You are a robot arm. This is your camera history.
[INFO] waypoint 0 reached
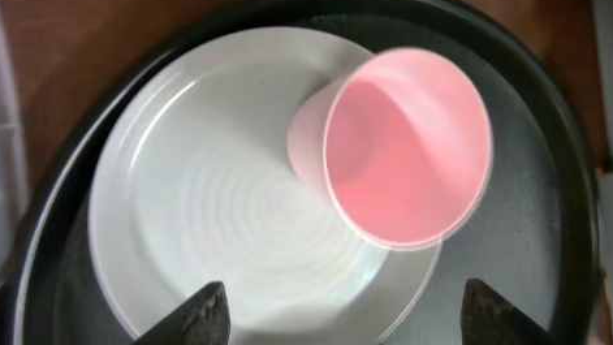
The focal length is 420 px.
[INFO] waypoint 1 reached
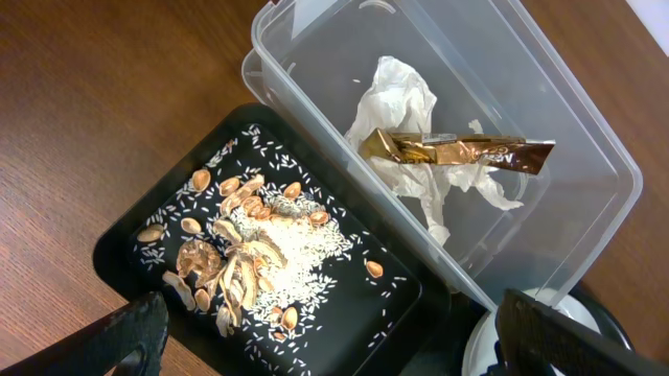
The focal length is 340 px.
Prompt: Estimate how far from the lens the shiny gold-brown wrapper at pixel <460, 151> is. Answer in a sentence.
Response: The camera is separated from the shiny gold-brown wrapper at pixel <460, 151> by 303 millimeters.

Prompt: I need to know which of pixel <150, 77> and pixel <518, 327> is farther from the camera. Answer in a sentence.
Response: Comparing pixel <518, 327> and pixel <150, 77>, the more distant object is pixel <150, 77>.

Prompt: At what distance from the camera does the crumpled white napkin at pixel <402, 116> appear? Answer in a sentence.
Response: Measured from the camera, the crumpled white napkin at pixel <402, 116> is 333 millimeters away.

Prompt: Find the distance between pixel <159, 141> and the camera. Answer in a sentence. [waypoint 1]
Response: Pixel <159, 141> has a depth from the camera of 303 millimeters.

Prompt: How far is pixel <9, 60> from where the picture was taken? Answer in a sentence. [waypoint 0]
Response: The camera sees pixel <9, 60> at a depth of 202 millimeters.

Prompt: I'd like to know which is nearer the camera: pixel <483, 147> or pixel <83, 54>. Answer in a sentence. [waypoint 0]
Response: Looking at pixel <483, 147> and pixel <83, 54>, what sits nearer the lens is pixel <483, 147>.

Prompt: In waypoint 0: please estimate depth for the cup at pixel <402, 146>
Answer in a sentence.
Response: The estimated depth of the cup at pixel <402, 146> from the camera is 212 millimeters.

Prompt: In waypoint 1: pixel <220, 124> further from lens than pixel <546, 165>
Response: no

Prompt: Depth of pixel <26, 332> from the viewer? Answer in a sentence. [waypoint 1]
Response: The distance between the camera and pixel <26, 332> comes out to 280 millimeters.

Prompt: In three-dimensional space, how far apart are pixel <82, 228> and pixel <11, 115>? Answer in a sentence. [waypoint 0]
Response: Pixel <82, 228> and pixel <11, 115> are 60 millimeters apart.

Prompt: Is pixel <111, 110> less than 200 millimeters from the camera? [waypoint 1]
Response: no

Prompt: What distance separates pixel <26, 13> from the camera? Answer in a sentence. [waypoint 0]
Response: Relative to the camera, pixel <26, 13> sits at a depth of 202 millimeters.

